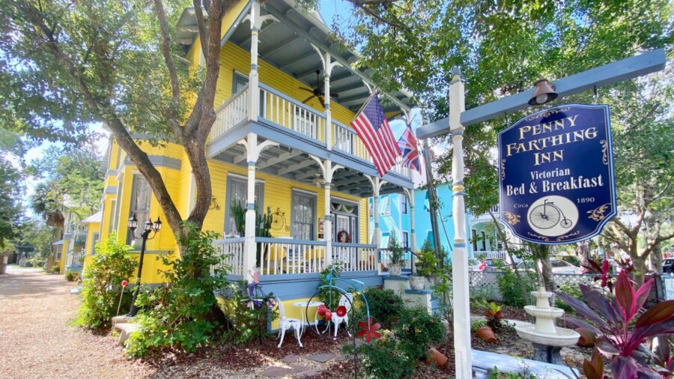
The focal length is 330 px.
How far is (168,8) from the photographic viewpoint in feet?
29.9

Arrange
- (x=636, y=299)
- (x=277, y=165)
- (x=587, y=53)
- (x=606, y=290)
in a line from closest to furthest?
(x=636, y=299), (x=606, y=290), (x=587, y=53), (x=277, y=165)

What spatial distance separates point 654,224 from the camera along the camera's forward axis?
10.7 meters

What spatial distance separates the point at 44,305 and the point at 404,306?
11.5 metres

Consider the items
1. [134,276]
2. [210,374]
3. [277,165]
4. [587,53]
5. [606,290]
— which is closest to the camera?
[210,374]

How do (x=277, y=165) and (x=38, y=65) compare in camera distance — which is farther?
(x=277, y=165)

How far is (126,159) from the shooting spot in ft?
31.2

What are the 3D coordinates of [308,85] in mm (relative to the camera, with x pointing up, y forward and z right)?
(3682, 11719, -1016)

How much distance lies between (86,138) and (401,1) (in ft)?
23.8

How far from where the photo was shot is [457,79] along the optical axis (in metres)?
3.65

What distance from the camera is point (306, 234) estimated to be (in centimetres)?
1109

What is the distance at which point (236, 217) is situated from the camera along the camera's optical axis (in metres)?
7.48

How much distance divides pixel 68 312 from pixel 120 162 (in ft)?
15.9

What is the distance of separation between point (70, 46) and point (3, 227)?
2411cm

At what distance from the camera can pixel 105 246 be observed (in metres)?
7.93

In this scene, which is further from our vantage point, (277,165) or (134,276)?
(277,165)

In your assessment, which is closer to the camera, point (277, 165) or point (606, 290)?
point (606, 290)

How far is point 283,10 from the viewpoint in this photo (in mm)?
8078

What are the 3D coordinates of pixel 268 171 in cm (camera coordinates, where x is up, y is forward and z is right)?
(53, 1001, -206)

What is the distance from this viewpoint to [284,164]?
10.1 m

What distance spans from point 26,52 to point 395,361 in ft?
27.2

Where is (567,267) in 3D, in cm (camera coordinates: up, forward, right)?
(-442, 1897, 1314)

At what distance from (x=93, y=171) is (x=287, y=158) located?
22.4 meters
